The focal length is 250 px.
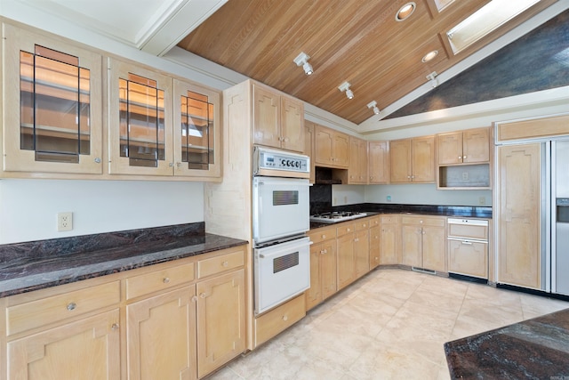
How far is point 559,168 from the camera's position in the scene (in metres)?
2.95

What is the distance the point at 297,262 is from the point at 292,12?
7.49 ft

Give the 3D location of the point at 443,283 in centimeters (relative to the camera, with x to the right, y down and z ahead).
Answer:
(232, 136, 363)

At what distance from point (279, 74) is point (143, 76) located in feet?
5.21

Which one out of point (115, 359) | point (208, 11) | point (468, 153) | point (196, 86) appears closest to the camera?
point (115, 359)

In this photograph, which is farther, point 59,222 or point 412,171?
point 412,171

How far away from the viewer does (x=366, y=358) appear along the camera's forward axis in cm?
206

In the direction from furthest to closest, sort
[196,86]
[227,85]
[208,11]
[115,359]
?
1. [227,85]
2. [196,86]
3. [208,11]
4. [115,359]

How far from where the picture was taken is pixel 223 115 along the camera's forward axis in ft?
7.51

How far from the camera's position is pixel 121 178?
170cm

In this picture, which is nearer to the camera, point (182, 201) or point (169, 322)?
point (169, 322)

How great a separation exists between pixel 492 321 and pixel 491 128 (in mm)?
2614

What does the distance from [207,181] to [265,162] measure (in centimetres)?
55

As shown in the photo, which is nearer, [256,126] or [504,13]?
[256,126]

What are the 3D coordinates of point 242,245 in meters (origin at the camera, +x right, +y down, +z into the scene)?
(-0.35, 0.45, 2.04)

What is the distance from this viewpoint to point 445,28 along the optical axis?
297cm

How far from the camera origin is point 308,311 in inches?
112

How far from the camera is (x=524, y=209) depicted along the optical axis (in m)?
3.19

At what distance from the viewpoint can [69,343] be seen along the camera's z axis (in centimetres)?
123

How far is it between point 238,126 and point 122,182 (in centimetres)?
103

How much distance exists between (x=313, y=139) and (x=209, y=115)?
1462 mm

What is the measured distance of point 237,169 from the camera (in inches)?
84.9

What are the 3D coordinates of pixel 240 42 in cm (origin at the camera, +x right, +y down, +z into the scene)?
(-42, -141, 238)
